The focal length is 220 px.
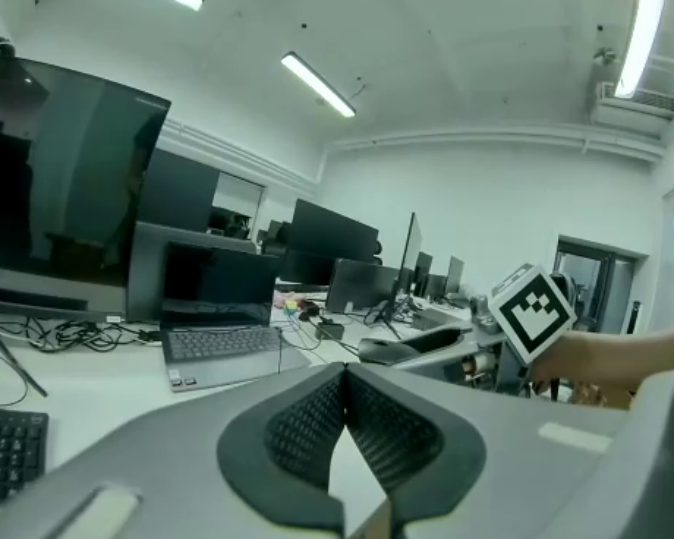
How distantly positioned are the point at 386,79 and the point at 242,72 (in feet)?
6.575

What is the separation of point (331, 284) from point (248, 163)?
3.066 metres

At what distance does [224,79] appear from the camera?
7.399 feet

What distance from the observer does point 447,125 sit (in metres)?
2.533

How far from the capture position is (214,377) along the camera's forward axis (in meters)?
0.371

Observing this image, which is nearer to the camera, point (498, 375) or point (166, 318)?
point (498, 375)

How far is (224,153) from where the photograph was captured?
8.948 ft

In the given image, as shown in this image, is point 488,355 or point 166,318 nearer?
point 488,355

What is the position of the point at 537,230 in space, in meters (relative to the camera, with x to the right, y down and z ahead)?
(2.246, -0.411, 1.942)

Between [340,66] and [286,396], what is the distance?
3.390m

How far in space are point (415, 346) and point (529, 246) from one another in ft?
8.839

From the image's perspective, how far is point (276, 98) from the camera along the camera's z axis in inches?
111.98

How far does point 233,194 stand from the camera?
3383 millimetres

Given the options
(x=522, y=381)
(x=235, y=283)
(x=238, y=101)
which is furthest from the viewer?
(x=238, y=101)

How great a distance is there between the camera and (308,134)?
346.0 centimetres

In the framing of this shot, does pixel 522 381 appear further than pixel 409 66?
No

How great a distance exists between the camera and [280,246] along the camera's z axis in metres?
1.634

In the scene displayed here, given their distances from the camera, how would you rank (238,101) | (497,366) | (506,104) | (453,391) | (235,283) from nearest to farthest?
1. (453,391)
2. (497,366)
3. (235,283)
4. (506,104)
5. (238,101)

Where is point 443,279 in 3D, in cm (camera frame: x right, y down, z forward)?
(101.1, 9.8, 198.2)

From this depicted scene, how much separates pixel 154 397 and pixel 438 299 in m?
2.124

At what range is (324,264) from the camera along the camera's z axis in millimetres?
1069

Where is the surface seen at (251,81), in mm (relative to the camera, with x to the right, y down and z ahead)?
(-1275, -2735, 2489)

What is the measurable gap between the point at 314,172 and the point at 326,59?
1.912m
